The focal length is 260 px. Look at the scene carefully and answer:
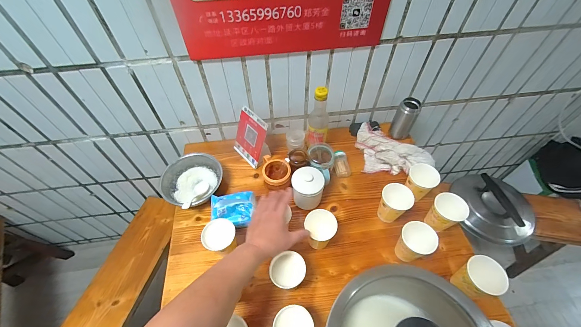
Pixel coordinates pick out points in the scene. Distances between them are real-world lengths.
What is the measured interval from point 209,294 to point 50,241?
1.442 metres

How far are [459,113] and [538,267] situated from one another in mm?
1003

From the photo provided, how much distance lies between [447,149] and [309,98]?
0.725 metres

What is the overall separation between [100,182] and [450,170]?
157.1cm

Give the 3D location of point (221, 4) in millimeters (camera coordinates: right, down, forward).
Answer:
(-153, -354, 573)

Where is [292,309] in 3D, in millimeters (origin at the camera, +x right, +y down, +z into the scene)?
(3, 287, 506)

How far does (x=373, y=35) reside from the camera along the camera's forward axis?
2.222 ft

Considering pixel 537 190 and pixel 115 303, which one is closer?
pixel 115 303

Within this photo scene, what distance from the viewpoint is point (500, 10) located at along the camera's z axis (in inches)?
26.42

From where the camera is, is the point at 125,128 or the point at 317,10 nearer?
the point at 317,10

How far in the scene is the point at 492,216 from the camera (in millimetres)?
990

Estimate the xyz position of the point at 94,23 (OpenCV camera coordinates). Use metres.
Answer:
(-0.449, -0.320, 0.590)

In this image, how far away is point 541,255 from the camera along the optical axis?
106.8 cm

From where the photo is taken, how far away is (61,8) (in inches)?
21.82

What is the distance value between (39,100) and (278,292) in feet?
2.777

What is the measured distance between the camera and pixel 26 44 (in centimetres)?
61.1

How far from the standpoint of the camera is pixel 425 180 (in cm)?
68.9

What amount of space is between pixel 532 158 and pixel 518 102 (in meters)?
0.480

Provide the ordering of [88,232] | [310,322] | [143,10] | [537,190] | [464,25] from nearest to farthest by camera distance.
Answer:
[310,322] < [143,10] < [464,25] < [537,190] < [88,232]

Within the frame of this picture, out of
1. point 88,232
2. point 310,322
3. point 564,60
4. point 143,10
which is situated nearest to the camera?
point 310,322

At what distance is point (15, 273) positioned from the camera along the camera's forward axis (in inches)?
49.07

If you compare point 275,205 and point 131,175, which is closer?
point 275,205

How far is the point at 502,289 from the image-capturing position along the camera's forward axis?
0.523 metres
